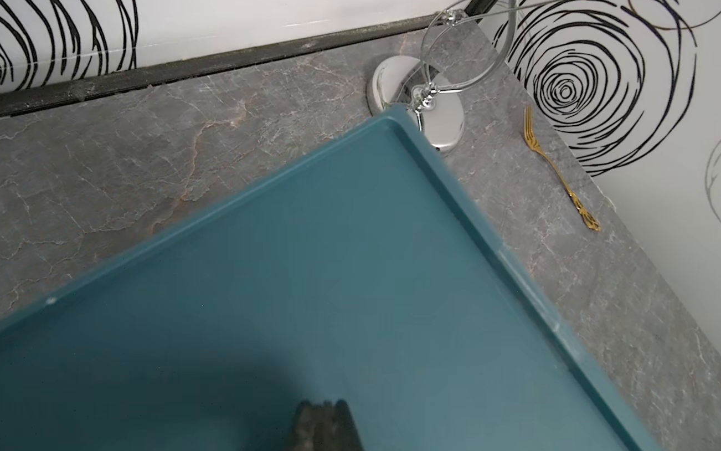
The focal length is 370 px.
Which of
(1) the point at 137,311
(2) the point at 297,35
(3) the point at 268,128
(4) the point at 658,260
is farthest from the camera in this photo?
(4) the point at 658,260

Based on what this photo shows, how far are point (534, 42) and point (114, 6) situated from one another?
0.667 meters

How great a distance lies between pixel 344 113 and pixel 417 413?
0.384m

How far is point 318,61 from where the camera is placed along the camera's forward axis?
461 mm

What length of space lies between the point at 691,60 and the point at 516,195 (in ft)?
0.990

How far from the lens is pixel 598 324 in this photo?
0.522 metres

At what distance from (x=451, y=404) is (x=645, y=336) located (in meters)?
0.569

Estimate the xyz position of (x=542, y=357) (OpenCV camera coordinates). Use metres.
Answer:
(0.063, 0.043, 0.141)

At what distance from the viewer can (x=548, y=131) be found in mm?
643

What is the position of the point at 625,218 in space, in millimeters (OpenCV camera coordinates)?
(452, -15, 699)

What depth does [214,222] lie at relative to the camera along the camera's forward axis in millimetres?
115

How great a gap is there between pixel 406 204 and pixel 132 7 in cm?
34.3

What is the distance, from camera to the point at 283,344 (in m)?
0.110

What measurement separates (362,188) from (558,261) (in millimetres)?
479

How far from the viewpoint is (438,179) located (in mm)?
146

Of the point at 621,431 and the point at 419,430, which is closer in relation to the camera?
the point at 419,430

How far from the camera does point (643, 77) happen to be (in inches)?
23.91

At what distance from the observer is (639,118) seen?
2.071 ft

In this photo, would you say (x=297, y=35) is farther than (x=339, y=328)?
Yes

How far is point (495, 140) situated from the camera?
57.2 cm

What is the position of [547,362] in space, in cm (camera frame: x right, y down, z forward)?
(6.5, 4.5, 14.1)

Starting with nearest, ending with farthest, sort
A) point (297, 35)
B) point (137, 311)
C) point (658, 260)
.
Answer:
point (137, 311) < point (297, 35) < point (658, 260)

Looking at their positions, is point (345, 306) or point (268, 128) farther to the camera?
point (268, 128)
